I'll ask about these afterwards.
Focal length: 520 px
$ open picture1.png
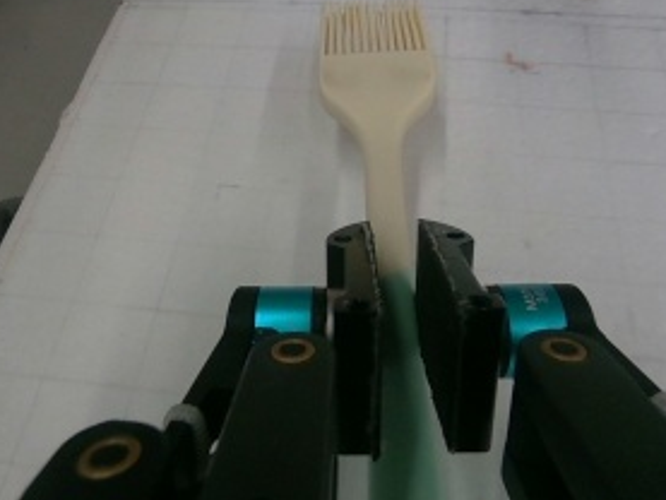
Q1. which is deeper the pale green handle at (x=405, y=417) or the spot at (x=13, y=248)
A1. the spot at (x=13, y=248)

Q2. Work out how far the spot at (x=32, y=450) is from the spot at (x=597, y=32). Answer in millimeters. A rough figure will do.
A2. approx. 208 millimetres

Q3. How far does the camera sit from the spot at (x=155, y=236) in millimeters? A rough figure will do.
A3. approx. 146 millimetres

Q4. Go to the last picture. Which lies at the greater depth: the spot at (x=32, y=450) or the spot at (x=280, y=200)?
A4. the spot at (x=280, y=200)

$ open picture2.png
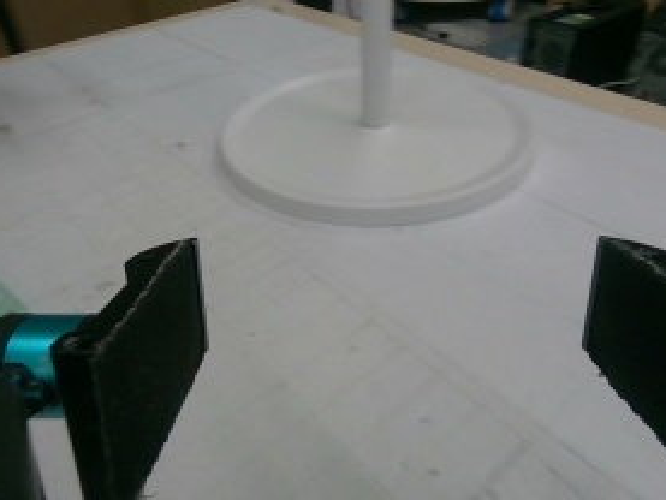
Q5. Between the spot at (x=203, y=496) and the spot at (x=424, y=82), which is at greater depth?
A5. the spot at (x=424, y=82)

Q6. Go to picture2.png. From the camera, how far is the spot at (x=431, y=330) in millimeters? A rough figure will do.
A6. approx. 219 millimetres

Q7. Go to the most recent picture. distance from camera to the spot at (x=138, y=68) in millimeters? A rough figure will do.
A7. approx. 508 millimetres

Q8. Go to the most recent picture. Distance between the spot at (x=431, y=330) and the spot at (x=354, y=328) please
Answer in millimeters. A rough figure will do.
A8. approx. 32 millimetres

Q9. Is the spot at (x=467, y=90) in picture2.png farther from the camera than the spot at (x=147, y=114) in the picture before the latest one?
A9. yes

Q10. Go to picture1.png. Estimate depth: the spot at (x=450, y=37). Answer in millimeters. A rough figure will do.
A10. approx. 179 millimetres

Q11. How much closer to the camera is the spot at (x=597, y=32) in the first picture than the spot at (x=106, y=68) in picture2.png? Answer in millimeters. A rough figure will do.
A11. 337 millimetres

